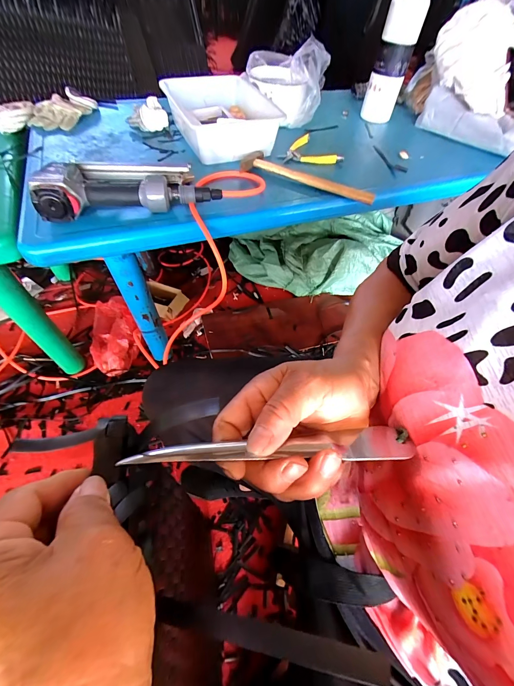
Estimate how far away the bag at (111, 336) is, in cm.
89.2
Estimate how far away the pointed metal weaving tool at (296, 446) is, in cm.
18.0
